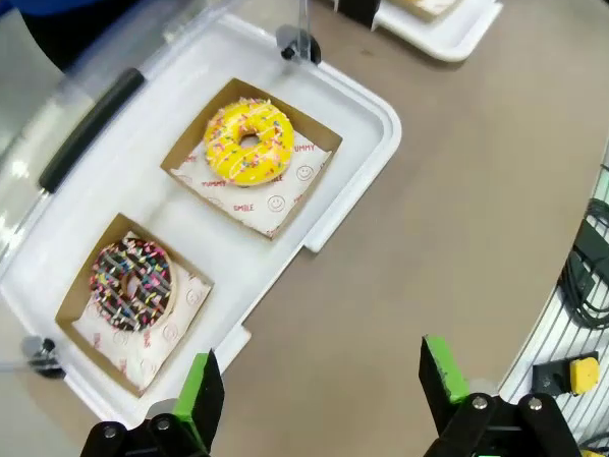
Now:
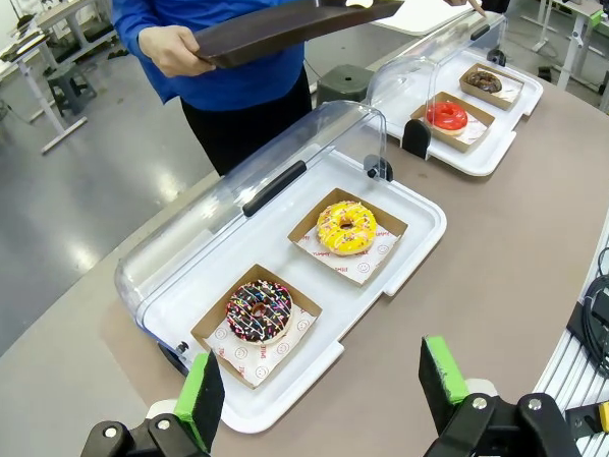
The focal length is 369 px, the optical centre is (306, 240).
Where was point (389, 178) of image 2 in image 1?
[315, 59]
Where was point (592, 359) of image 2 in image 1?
[567, 304]
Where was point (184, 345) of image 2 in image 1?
[49, 343]
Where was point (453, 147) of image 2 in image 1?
[413, 14]
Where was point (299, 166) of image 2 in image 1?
[133, 80]
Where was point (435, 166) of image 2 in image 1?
[386, 40]
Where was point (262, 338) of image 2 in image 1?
[137, 328]
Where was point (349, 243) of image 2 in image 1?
[252, 171]
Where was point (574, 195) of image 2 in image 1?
[572, 102]
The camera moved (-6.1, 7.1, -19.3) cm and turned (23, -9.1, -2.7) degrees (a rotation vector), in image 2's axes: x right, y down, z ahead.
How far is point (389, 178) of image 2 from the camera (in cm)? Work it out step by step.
Match in image 1: (315, 59)
Lens distortion: too large to triangulate
Depth ~ 61.1 cm
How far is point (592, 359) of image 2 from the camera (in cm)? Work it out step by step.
Match in image 1: (567, 304)
Lens distortion: too large to triangulate
Depth ~ 54.4 cm
